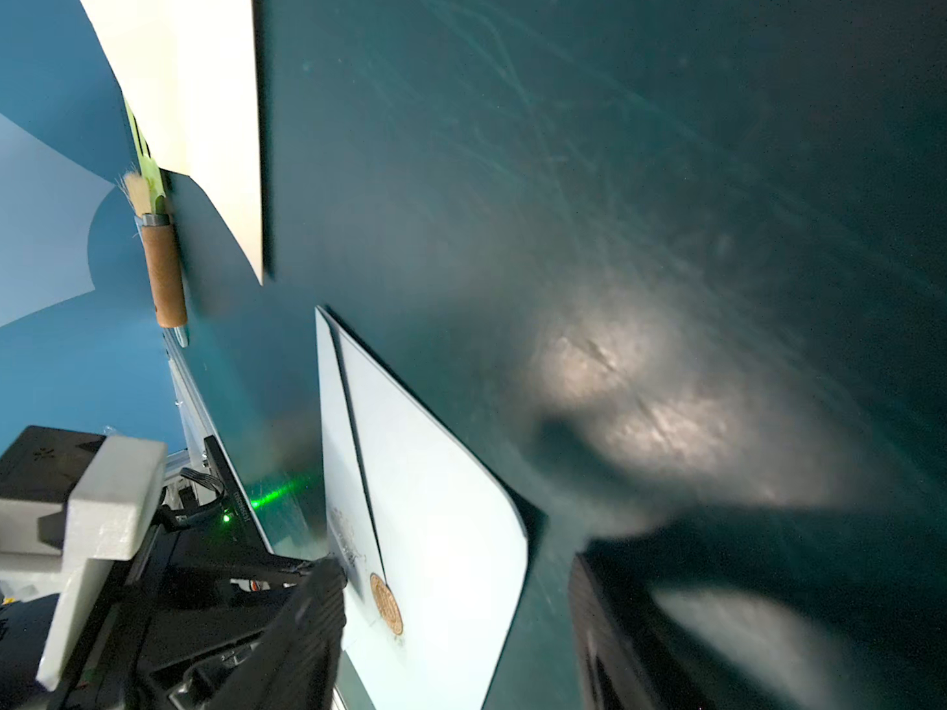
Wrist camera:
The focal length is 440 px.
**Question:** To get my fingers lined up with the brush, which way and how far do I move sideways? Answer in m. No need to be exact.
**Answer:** left: 0.23m

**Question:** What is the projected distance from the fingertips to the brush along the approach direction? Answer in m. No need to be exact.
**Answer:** 0.28m

